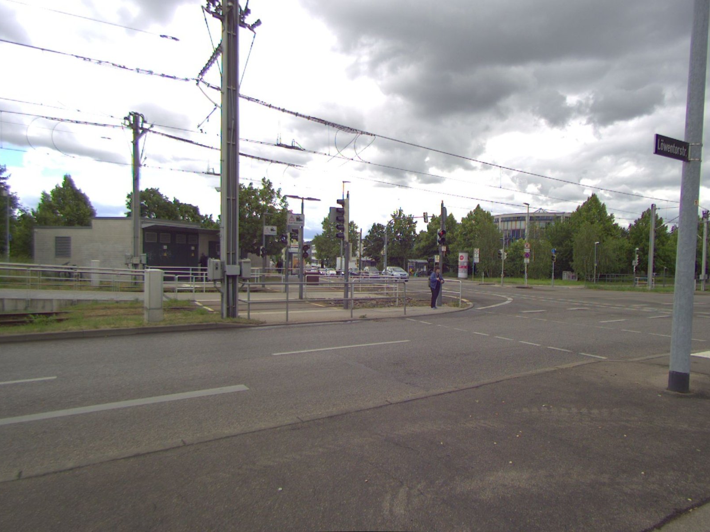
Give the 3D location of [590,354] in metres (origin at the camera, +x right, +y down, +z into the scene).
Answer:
(4.07, 1.48, 7.43)

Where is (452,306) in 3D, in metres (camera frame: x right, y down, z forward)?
(3.51, 1.38, 15.55)

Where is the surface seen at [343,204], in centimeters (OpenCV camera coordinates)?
(-38, -203, 1496)

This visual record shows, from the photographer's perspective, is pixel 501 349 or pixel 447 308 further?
pixel 447 308

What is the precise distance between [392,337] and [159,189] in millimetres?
52318

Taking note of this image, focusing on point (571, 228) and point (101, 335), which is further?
point (571, 228)

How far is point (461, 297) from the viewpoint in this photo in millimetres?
20627

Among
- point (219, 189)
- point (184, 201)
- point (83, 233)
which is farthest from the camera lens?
point (184, 201)

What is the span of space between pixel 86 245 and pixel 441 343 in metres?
27.4

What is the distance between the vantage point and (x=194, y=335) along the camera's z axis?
870cm

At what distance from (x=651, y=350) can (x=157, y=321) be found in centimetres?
985

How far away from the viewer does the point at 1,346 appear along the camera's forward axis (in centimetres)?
754

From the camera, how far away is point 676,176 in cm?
483

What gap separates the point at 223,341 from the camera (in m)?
8.21

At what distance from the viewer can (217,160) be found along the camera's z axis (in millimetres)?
11116

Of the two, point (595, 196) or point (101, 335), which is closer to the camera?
point (101, 335)

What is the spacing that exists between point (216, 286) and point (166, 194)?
1778 inches

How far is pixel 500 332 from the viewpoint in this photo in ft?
32.1

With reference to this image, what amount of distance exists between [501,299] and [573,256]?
136ft

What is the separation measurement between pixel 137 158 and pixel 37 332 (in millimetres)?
16253

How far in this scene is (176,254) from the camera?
30282mm

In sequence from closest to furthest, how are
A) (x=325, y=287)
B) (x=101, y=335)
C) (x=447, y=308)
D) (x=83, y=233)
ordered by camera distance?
(x=101, y=335)
(x=447, y=308)
(x=325, y=287)
(x=83, y=233)

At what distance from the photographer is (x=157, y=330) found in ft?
30.8
